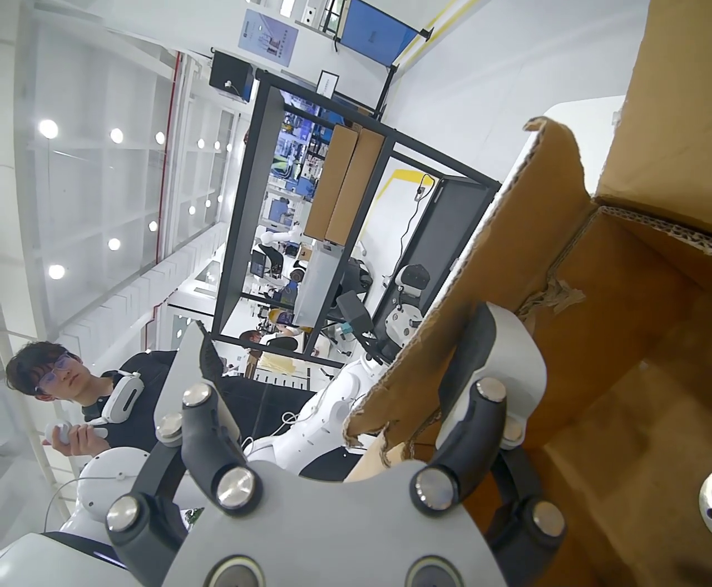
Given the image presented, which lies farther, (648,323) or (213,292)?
(213,292)

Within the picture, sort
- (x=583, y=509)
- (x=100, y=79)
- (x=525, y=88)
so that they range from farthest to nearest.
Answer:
(x=100, y=79), (x=525, y=88), (x=583, y=509)

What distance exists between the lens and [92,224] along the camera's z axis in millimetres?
3583

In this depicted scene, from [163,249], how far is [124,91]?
255.7 centimetres

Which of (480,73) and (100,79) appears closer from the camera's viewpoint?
(480,73)

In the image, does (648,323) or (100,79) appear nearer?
(648,323)

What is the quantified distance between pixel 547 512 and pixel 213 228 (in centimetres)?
636.6

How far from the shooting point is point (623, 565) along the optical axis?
0.604 ft

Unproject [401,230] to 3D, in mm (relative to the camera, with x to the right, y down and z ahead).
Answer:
(382, -476, 2095)

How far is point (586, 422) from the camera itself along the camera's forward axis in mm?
247

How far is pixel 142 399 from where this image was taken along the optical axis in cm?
86.0

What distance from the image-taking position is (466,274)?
0.346 ft

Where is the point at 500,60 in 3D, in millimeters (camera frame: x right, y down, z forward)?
(920, -1450, 1562)

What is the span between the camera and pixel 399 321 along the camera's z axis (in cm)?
42.0

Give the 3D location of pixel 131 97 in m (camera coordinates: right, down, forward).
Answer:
(-3.172, -2.810, 3.548)

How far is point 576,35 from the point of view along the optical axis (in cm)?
105.3

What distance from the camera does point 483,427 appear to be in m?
0.07

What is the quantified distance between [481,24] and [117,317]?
17.833 feet

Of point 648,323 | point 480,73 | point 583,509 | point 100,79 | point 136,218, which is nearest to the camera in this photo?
point 648,323

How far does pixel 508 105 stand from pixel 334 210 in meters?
1.38

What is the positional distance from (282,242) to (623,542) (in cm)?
236.4

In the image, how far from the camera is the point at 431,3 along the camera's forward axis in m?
2.54

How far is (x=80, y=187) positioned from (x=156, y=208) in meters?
1.59
